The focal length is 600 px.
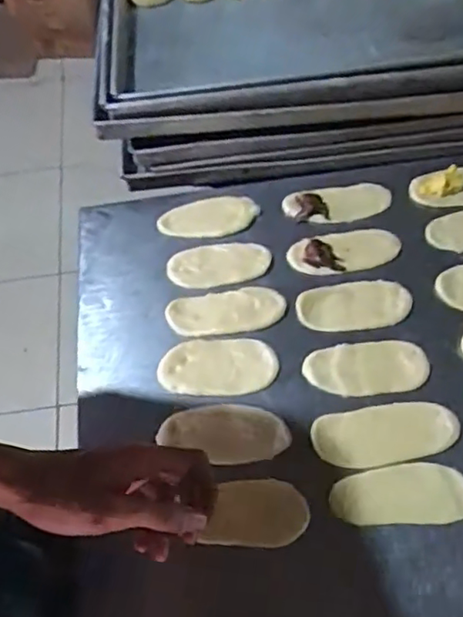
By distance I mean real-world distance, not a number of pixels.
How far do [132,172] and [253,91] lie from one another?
0.175 meters

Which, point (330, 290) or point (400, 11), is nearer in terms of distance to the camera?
point (330, 290)

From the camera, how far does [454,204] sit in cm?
66.6

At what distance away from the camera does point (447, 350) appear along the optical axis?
57.7cm

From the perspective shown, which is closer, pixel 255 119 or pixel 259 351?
pixel 259 351

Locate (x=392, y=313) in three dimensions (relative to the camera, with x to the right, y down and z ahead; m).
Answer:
(0.162, 0.005, 0.594)

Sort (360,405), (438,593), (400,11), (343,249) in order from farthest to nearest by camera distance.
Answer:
(400,11) → (343,249) → (360,405) → (438,593)

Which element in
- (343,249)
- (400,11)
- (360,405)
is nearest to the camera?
(360,405)

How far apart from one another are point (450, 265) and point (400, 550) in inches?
11.79

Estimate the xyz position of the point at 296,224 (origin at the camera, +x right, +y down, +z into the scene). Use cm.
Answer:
(7.3, -9.1, 66.5)

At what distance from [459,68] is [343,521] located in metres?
0.489

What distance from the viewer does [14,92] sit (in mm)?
1852

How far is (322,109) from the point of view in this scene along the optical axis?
0.669 metres

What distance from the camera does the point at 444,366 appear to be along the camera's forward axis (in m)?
0.570

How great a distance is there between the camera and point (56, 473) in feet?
1.252

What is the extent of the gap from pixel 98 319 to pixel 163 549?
28.2cm

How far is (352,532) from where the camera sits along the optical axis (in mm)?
501

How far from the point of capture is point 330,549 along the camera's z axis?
499 millimetres

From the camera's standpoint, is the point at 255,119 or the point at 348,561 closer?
the point at 348,561

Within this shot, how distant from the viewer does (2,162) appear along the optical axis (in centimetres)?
182.9

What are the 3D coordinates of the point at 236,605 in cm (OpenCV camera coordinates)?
(0.5, 25.4, 49.5)

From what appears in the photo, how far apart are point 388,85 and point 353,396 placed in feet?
1.111

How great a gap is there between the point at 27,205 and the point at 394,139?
4.339 ft
